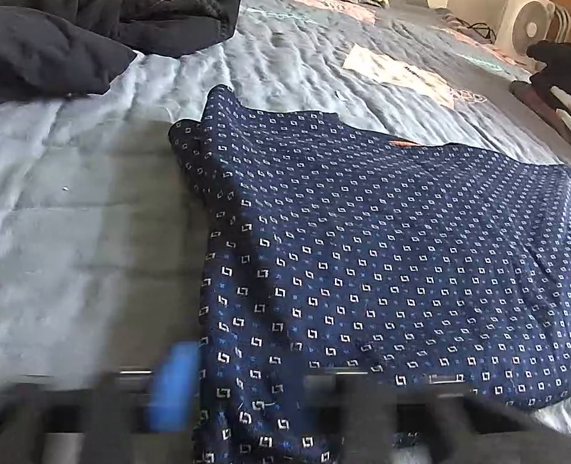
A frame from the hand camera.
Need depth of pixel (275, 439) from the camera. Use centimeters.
15.7 centimeters
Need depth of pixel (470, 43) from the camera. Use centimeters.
121.1 centimeters
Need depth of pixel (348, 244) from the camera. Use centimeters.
26.2 centimeters
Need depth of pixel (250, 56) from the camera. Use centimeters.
58.0 centimeters
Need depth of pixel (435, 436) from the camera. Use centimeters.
7.6 centimeters
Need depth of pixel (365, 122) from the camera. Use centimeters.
48.4 centimeters
